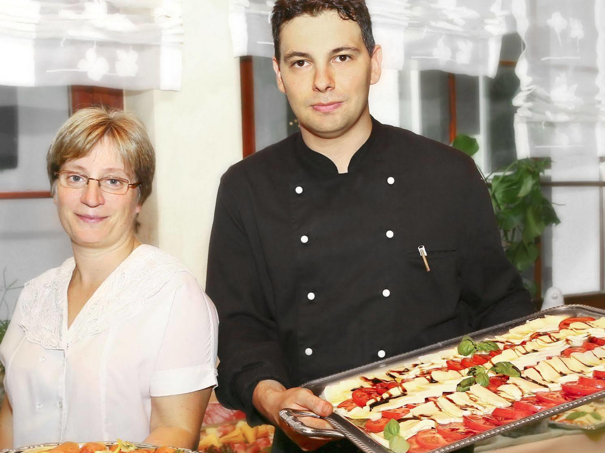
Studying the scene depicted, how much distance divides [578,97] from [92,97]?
7.55ft

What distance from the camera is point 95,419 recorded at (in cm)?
162

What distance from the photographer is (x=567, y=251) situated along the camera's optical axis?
4.19 m

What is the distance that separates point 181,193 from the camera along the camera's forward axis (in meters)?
2.86

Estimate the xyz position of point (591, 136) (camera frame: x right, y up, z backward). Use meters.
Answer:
(1.39, 0.44, -3.91)

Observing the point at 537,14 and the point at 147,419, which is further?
the point at 537,14

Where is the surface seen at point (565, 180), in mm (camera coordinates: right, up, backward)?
(1347, 236, -4137)

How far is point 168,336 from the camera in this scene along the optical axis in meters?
1.64

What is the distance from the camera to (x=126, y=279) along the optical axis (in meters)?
1.70

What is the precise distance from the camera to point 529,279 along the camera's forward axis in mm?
4015

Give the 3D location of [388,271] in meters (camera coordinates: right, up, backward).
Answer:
(0.19, -0.10, -1.78)

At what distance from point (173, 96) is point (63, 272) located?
3.75 ft

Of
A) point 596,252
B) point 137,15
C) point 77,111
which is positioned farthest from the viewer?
point 596,252

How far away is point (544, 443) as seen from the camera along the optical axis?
8.16 ft

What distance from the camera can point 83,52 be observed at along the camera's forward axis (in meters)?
2.63

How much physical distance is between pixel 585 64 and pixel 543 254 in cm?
96

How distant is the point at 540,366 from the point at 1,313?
73.9 inches

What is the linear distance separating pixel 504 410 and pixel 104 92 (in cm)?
200

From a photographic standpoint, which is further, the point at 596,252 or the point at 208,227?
the point at 596,252

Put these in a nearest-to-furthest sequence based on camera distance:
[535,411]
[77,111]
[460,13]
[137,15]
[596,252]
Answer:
[535,411], [77,111], [137,15], [460,13], [596,252]

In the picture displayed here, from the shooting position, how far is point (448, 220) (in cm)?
183

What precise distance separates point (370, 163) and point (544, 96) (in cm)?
224
